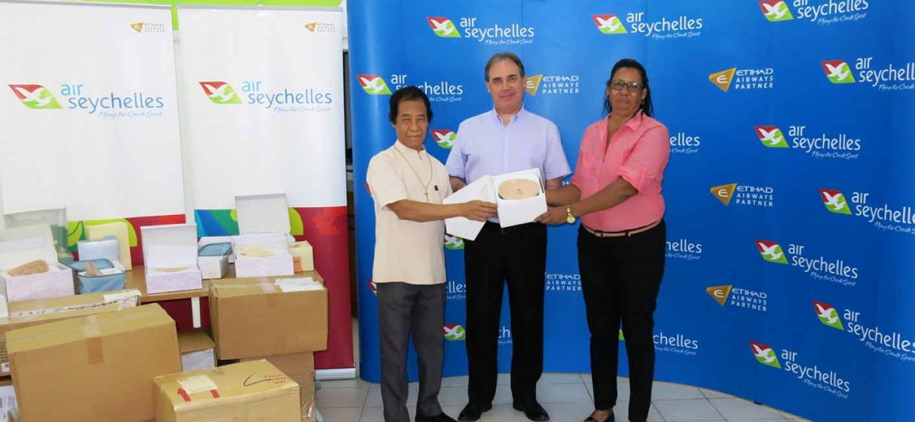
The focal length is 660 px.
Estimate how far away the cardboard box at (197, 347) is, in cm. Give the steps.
Edge pixels: (194, 329), (200, 369)
Physical span ≈ 18.2 cm
Span in the image = √((200 - 194)² + (369 - 329)²) = 40 px
Depth = focal length × physical span / span in the image = 660 × 18.2 / 40 = 300.3 cm
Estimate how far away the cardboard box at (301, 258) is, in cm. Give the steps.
Edge pixels: (300, 241), (304, 272)
Physical span ≈ 15.6 cm
Span in the image = √((304 - 300)² + (272 - 241)²) = 31 px
Depth = focal length × physical span / span in the image = 660 × 15.6 / 31 = 332.1 cm
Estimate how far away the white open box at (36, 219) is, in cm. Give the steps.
Edge pixels: (6, 227), (67, 227)
Physical span ≈ 30.3 cm
Span in the image = 67 - 6 = 61 px
Depth = focal length × physical span / span in the image = 660 × 30.3 / 61 = 327.8 cm
